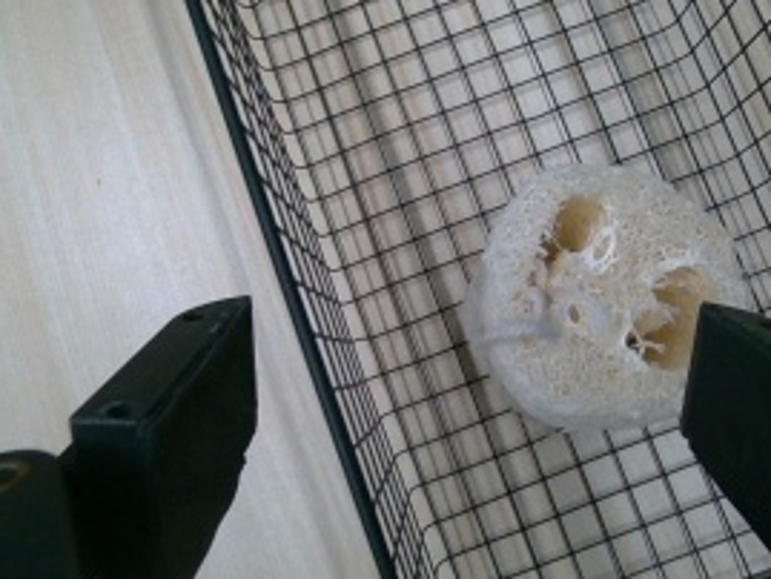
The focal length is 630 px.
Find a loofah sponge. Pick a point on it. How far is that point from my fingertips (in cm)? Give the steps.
Where the fingertips would meet: at (458, 325), depth ≈ 11.2 cm
Loofah sponge: at (609, 256), depth ≈ 13.7 cm
Ahead = object depth − fingertip depth = 13.7 − 11.2 = 2.5 cm
Right of the fingertips ≈ 3.5 cm
Down from the fingertips ≈ -1.4 cm
Total distance = √(ahead² + right² + down²) = √(2.5² + 3.5² + (-1.4)²) = 4.5 cm
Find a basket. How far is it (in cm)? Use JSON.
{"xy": [428, 70], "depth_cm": 22.7}
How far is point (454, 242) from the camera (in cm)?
21.9
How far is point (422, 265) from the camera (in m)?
0.218
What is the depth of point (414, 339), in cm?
21.7
